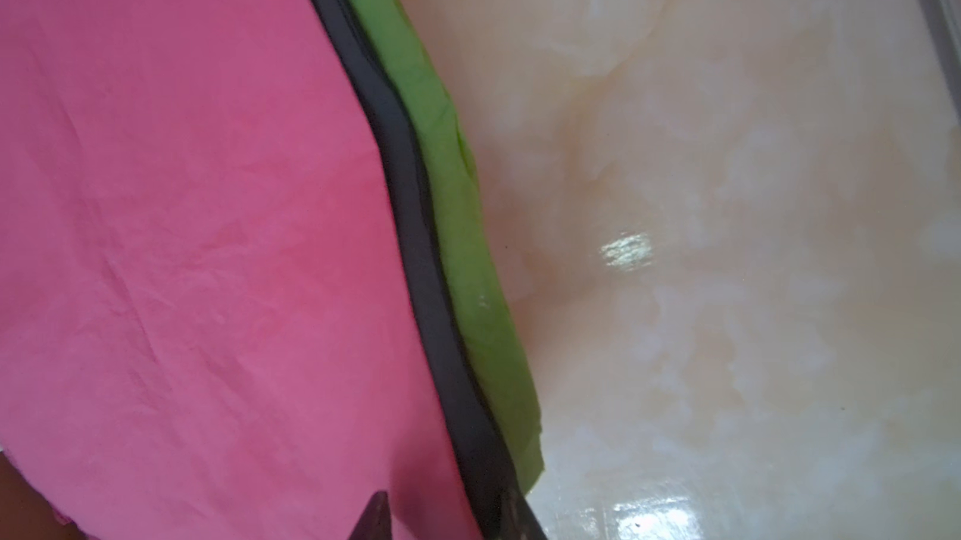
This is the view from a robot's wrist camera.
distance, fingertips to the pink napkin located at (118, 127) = 14 cm.
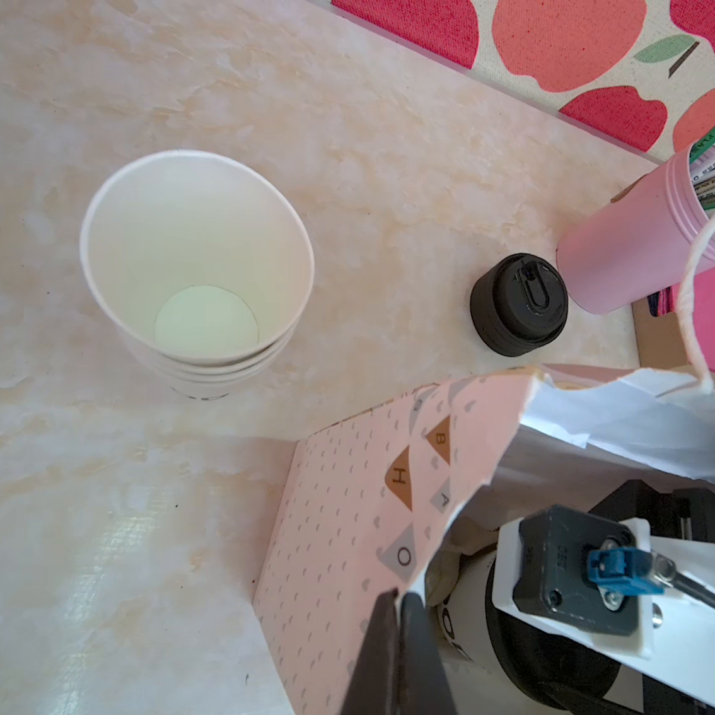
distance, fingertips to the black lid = 34 cm.
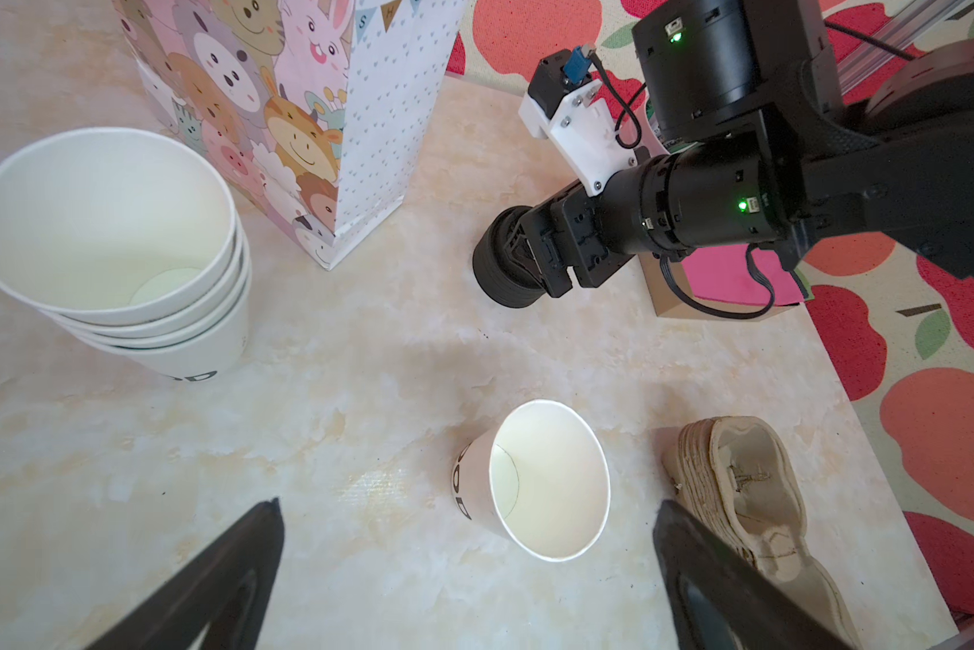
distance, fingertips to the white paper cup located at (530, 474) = 25 cm.
